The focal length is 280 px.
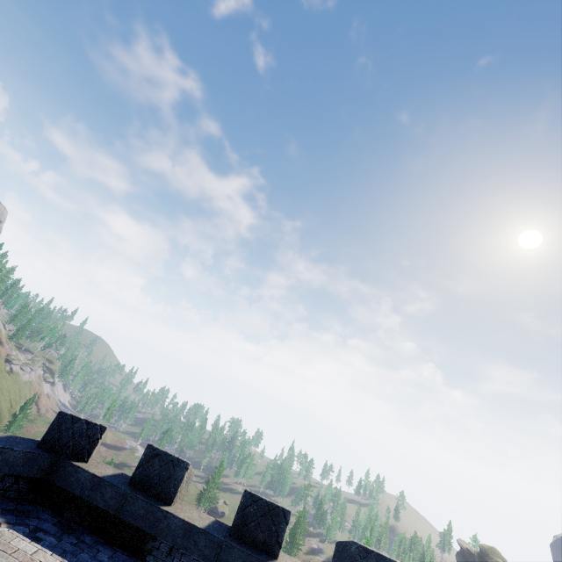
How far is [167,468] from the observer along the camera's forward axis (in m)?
7.73

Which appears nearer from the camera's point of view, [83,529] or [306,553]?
[83,529]

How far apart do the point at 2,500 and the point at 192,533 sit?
4627 millimetres

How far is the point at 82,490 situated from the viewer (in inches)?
285

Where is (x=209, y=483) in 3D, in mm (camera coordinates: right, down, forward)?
(-18497, 52313, 72625)

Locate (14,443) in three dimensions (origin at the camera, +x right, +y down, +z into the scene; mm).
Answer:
(-6872, 4178, 7246)

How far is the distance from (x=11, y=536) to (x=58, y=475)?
11.5 ft

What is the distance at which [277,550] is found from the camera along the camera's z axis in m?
7.05

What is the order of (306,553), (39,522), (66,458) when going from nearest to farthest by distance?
(39,522)
(66,458)
(306,553)

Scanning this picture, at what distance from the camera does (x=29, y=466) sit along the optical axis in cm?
714

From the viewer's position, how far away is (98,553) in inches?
250

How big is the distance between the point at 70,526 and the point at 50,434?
2291 millimetres

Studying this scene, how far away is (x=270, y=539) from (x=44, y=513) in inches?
221

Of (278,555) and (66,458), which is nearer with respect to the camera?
(278,555)

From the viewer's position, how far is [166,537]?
22.6ft

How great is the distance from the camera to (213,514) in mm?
79188

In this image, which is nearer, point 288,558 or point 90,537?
point 90,537

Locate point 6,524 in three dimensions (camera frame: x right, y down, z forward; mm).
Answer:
(-5959, 5291, 6102)

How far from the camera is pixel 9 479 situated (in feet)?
22.6

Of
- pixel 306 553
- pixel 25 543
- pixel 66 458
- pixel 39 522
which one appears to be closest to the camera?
pixel 25 543

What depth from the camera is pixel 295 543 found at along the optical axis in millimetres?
66438

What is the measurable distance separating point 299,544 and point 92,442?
84715 millimetres

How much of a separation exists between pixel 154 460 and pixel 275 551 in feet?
12.8
